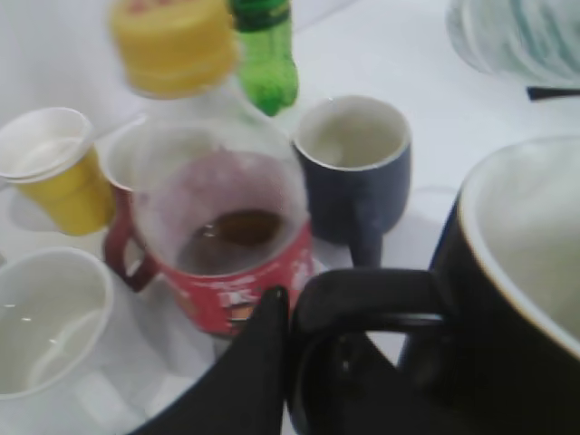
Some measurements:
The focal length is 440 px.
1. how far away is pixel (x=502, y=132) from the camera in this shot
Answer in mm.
400
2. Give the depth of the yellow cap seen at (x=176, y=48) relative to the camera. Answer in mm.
93
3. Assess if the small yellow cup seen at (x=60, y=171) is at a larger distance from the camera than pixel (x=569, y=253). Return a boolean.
True
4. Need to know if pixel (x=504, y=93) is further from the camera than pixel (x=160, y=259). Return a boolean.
True
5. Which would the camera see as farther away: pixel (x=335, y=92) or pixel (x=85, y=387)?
pixel (x=335, y=92)
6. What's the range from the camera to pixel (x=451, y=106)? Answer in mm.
429
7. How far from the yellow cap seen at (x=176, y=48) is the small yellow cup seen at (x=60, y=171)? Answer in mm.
255
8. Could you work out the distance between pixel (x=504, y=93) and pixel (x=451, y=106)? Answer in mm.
54
